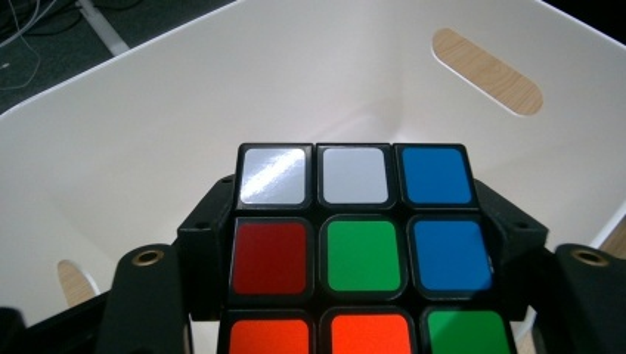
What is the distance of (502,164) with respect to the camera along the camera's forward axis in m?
0.23

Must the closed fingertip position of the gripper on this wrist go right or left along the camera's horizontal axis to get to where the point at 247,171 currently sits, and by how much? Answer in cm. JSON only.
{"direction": "left", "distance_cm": 2.7}

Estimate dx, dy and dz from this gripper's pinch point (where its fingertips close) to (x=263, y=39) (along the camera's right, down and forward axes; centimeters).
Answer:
(-3.9, -9.1, 7.9)

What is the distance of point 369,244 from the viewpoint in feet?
0.25

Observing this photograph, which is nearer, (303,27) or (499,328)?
(499,328)

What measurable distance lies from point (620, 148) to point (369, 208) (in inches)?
6.19

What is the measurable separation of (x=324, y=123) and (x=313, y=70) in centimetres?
5.9

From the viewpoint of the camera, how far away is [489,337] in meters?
0.07

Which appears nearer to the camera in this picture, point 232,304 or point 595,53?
point 232,304

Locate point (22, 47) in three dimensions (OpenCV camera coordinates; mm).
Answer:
(-1227, -548, 1347)

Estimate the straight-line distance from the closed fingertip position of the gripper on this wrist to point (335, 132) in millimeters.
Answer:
189

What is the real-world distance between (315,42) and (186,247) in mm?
185

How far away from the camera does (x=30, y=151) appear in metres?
0.14

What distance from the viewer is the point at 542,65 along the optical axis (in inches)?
6.80

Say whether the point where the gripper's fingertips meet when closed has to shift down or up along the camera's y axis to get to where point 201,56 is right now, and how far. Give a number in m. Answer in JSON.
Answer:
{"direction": "up", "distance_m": 0.074}

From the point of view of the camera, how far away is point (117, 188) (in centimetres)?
18.9

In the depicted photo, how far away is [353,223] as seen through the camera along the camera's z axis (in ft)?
0.26

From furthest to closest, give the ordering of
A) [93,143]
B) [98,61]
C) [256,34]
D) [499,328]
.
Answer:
[98,61], [256,34], [93,143], [499,328]

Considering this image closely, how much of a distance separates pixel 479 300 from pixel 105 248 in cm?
20.3

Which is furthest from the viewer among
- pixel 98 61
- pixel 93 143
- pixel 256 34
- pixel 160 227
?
pixel 98 61

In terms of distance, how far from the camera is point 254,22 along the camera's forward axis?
0.18 meters

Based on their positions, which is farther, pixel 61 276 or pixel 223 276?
pixel 61 276

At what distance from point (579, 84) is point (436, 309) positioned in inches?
6.43

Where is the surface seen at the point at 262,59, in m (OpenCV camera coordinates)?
(-0.032, -0.074, 0.201)

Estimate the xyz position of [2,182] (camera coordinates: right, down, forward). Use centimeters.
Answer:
(-12.8, 0.2, 13.1)

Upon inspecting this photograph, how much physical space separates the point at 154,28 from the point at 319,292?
1648 mm

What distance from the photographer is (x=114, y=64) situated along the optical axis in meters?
0.15
